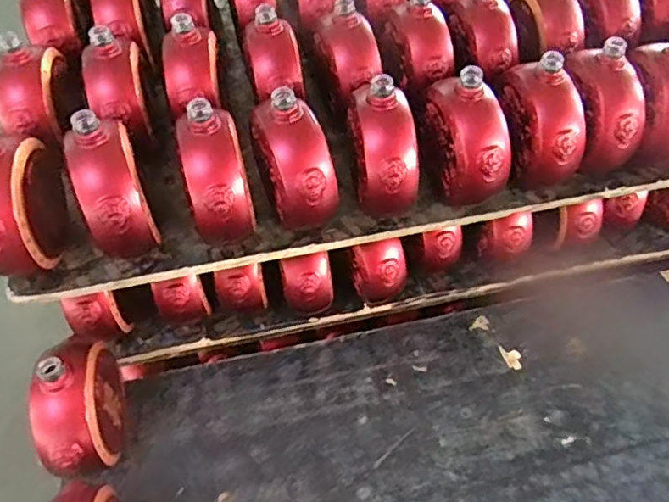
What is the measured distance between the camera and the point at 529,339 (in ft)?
2.499

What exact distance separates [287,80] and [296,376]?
0.351 meters

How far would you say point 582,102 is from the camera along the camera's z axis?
0.632m

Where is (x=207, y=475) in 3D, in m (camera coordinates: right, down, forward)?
(-0.139, 0.246, 0.672)

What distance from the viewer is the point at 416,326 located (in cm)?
77.6

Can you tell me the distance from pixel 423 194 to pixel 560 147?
156mm

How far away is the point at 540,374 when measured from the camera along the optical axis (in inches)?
28.93

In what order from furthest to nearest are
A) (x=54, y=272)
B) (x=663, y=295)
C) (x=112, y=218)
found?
(x=663, y=295) → (x=54, y=272) → (x=112, y=218)

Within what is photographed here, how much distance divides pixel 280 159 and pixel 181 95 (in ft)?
0.557

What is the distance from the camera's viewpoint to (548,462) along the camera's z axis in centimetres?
66.6

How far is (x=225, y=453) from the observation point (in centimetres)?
68.2

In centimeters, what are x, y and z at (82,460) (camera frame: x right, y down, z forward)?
(-24.4, 20.3, 60.3)

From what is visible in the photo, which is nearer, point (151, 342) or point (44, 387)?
point (44, 387)

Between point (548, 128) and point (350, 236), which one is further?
point (350, 236)

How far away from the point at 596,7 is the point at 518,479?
585 mm

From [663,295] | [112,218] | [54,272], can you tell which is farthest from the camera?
[663,295]

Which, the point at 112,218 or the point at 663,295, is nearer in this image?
the point at 112,218

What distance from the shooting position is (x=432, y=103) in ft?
2.069

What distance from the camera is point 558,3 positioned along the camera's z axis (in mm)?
724

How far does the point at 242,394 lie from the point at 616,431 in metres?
0.443

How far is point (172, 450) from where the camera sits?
692 mm

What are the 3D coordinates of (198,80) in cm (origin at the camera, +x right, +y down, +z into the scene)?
(-15.1, -19.2, 68.7)

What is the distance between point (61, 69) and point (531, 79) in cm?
54.6
